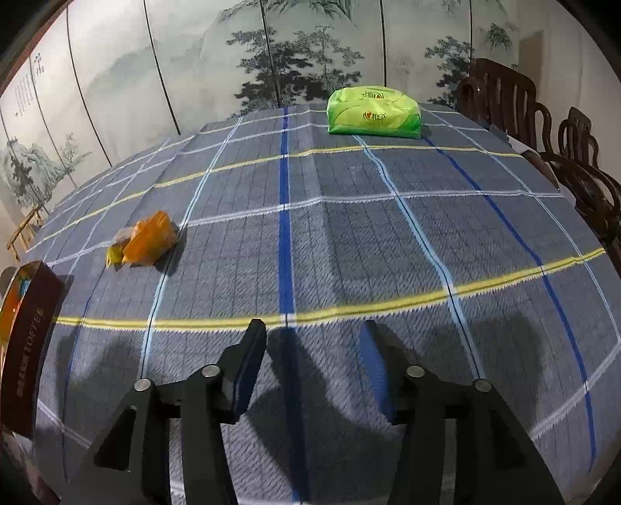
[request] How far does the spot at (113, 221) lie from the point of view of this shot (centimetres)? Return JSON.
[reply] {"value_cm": 25.5}
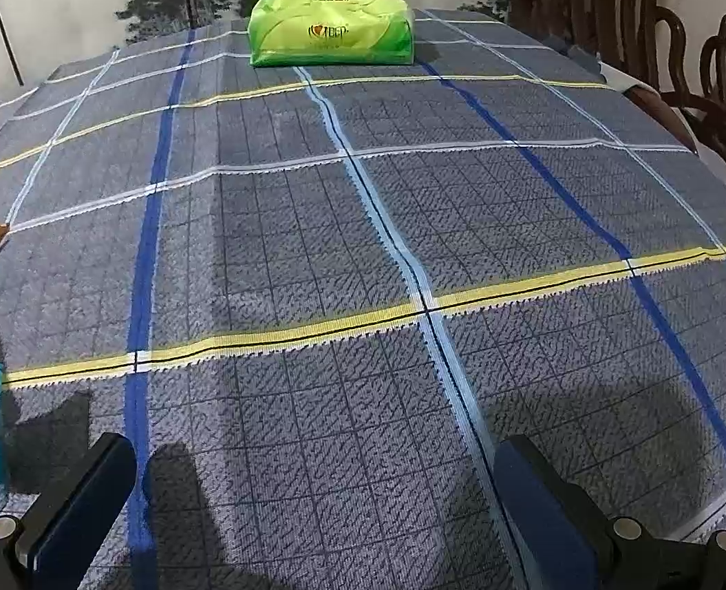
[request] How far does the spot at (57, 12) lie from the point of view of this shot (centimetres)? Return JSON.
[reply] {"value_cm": 65.4}
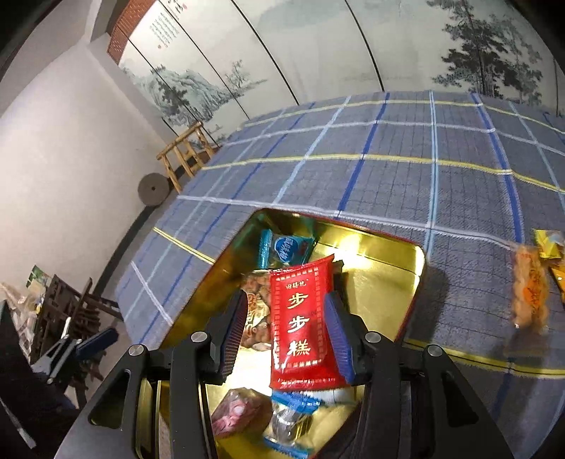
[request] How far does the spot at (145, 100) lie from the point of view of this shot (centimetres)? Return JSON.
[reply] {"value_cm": 215.3}
